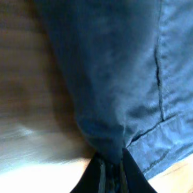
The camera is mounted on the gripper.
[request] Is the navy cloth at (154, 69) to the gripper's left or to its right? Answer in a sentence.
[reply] It's right for the navy cloth at (154, 69).
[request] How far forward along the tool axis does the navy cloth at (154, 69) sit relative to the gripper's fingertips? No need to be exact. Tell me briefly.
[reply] Something like 30 mm.
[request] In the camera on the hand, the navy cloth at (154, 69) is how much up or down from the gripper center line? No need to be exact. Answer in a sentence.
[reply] Shift 41 mm up to line up.
